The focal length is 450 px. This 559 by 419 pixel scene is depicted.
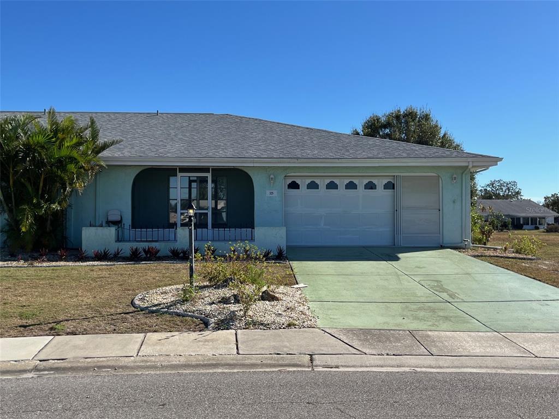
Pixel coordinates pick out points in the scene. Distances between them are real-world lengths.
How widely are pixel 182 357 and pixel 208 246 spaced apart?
6579 mm

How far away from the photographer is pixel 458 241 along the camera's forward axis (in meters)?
14.4

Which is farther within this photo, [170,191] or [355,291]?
[170,191]

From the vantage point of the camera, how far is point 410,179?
14.6 m

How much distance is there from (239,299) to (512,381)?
401cm

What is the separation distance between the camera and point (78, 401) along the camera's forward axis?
410cm

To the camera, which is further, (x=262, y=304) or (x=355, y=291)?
(x=355, y=291)

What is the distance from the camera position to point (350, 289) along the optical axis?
28.7 feet

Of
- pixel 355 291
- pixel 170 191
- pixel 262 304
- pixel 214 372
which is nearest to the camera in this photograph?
pixel 214 372

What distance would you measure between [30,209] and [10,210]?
1086mm

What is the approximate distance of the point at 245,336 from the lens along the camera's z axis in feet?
19.4

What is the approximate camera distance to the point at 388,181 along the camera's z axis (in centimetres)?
1468

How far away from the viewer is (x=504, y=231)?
43562mm

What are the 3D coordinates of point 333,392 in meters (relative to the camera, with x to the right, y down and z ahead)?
(0.52, 1.76, 4.31)

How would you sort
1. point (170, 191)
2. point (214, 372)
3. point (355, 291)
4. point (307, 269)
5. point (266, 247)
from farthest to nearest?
1. point (170, 191)
2. point (266, 247)
3. point (307, 269)
4. point (355, 291)
5. point (214, 372)

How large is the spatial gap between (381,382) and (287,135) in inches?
488

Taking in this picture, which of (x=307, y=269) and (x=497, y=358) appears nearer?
(x=497, y=358)

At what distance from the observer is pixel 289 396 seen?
166 inches

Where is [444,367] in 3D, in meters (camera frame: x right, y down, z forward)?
(1.85, 1.77, 5.01)

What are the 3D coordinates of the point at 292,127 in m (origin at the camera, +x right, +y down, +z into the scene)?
(0.49, -3.15, 17.28)

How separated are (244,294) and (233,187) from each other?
8880 millimetres

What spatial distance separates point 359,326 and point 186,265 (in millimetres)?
5761

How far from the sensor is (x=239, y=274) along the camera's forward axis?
788 centimetres
